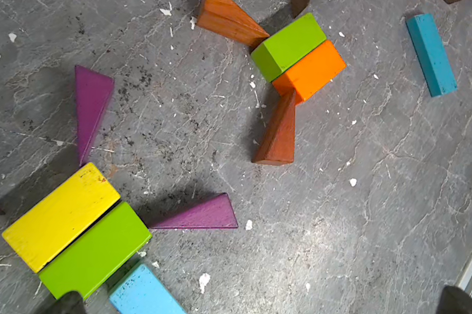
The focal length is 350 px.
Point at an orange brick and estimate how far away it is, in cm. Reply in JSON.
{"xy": [320, 65], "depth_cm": 31.4}
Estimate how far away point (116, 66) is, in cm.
27.2
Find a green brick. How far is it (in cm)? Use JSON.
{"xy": [95, 256], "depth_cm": 21.5}
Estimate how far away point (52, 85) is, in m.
0.252
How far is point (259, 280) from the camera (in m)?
0.282
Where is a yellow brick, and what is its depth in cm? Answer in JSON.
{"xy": [84, 197], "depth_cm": 22.0}
